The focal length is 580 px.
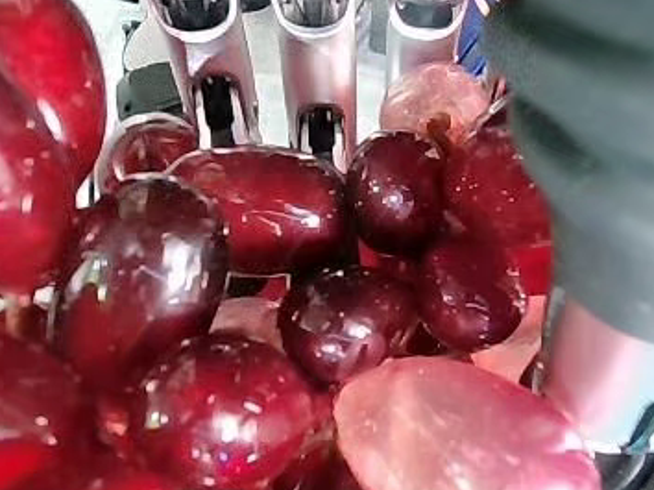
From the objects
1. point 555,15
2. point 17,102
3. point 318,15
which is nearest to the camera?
point 555,15

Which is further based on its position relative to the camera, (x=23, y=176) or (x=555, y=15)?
(x=23, y=176)

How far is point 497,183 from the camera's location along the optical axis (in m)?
0.090

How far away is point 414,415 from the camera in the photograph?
8.0 centimetres

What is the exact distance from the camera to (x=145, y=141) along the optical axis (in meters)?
0.121

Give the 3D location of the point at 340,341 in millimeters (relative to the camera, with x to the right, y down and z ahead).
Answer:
(2, 15, 87)

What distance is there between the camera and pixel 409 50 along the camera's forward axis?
0.443ft

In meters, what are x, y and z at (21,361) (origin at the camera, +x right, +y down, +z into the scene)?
(-0.039, 0.015, 0.077)

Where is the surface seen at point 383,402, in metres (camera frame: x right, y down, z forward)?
(0.008, 0.023, 0.083)

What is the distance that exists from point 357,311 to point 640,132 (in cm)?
4.7

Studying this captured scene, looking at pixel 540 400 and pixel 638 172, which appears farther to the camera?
pixel 540 400

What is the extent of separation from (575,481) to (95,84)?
0.299 ft

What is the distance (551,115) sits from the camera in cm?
6.2

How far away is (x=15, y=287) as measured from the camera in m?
0.086

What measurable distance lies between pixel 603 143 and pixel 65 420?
0.240 feet

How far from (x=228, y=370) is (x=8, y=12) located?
0.059m

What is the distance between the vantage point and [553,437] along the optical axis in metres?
0.075

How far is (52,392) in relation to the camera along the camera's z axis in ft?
0.255

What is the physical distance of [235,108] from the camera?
0.135m

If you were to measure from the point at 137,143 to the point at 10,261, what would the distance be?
0.142 ft

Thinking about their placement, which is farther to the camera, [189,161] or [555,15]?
[189,161]

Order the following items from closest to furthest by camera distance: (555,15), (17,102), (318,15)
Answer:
(555,15), (17,102), (318,15)
